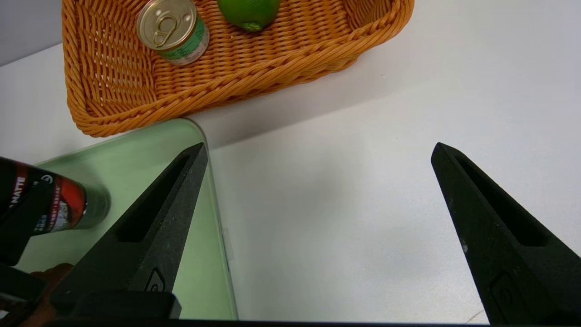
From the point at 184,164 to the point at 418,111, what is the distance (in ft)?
0.807

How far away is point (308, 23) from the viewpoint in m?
0.310

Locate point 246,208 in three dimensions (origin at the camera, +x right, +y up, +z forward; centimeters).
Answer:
(-4.7, -4.3, 29.8)

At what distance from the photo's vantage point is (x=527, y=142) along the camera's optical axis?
257 mm

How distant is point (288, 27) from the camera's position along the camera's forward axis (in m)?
0.314

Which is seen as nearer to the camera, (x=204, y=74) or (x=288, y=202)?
(x=288, y=202)

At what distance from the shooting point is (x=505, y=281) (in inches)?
2.78

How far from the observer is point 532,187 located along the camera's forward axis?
0.249 m

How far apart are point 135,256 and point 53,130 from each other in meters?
0.409

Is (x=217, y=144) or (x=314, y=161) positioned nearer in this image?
(x=314, y=161)

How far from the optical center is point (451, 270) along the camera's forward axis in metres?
0.249

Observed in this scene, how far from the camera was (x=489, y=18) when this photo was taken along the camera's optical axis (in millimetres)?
287

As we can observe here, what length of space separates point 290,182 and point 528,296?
23.7 centimetres

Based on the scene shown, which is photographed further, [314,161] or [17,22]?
[17,22]

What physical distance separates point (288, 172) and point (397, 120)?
118 millimetres

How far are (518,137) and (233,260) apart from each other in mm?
287

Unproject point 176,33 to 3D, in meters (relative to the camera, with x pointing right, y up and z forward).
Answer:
(-0.116, 0.132, 0.293)

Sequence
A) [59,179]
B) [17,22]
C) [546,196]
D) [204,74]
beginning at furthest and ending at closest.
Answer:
[17,22] → [204,74] → [59,179] → [546,196]

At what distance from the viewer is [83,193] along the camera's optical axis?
0.968 ft

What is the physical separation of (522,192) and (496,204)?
0.710 feet

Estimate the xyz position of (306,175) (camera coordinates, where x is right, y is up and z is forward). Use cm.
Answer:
(1.3, -0.9, 29.3)

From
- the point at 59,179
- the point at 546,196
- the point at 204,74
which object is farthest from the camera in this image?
the point at 204,74

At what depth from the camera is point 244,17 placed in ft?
0.916
